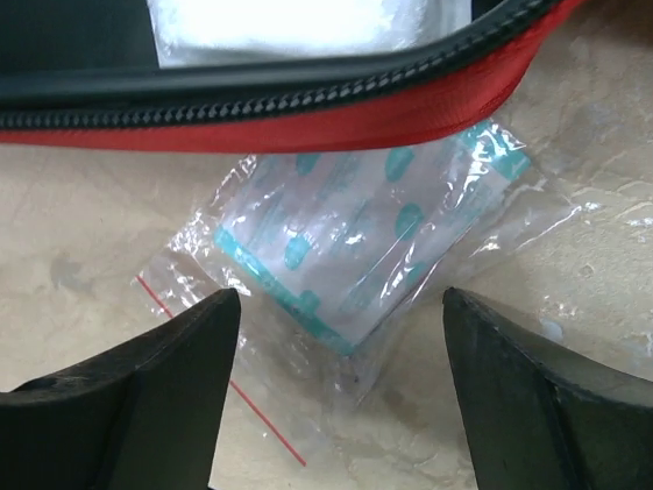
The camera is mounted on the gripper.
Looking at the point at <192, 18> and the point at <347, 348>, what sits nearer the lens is the point at <192, 18>.
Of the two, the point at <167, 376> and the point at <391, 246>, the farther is the point at <391, 246>.
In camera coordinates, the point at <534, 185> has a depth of 13.7 cm.
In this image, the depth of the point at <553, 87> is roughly 13.1 cm.
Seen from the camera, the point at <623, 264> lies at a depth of 13.4 cm.
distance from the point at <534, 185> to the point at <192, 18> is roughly 11.0 cm
